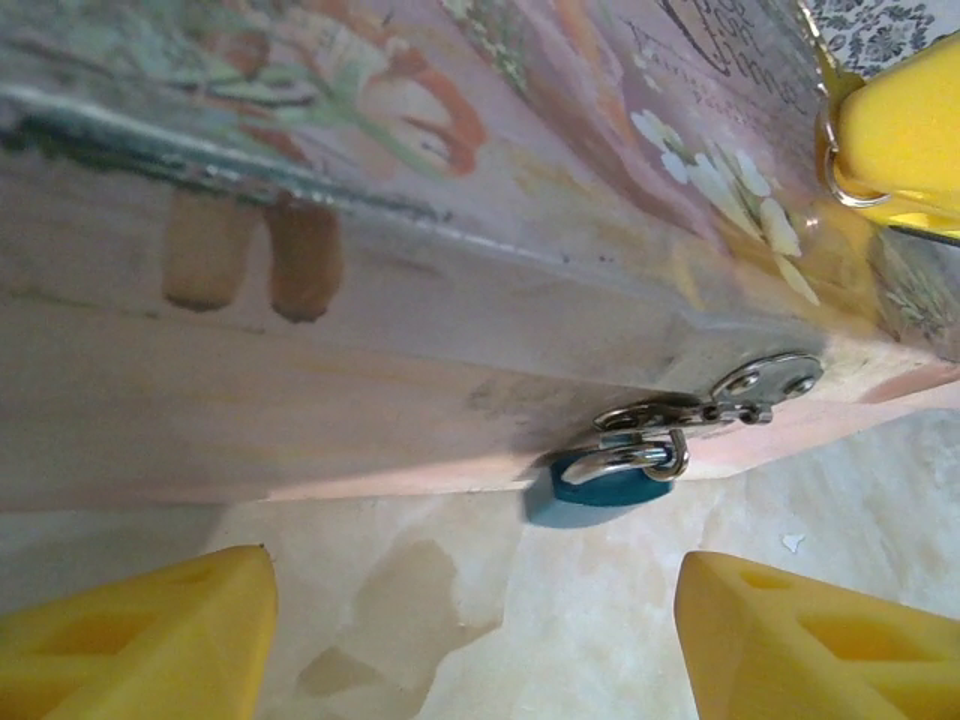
Compared with the fingertips, the metal hasp located at x=750, y=387 sits off to the side by 1.7in right.
Measured left/right from the fingertips, the small blue padlock located at x=600, y=488 sits 1.0in right.
Straight-line range from the fingertips to the pink box located at x=452, y=227: 2.5in.
